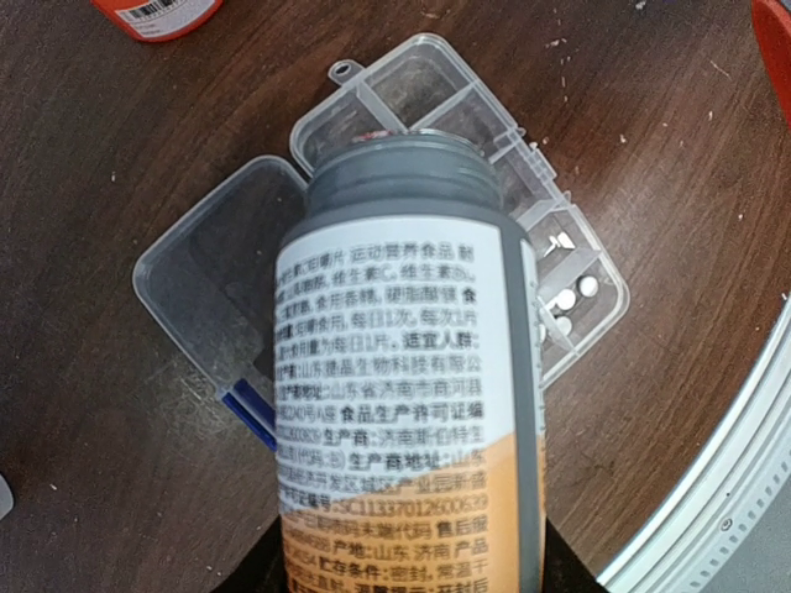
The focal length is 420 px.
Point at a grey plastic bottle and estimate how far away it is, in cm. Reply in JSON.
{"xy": [410, 404], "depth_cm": 5.3}
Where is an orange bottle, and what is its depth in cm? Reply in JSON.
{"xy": [157, 19], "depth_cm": 10.3}
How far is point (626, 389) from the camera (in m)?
0.173
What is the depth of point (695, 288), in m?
0.169
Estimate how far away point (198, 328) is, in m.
0.145
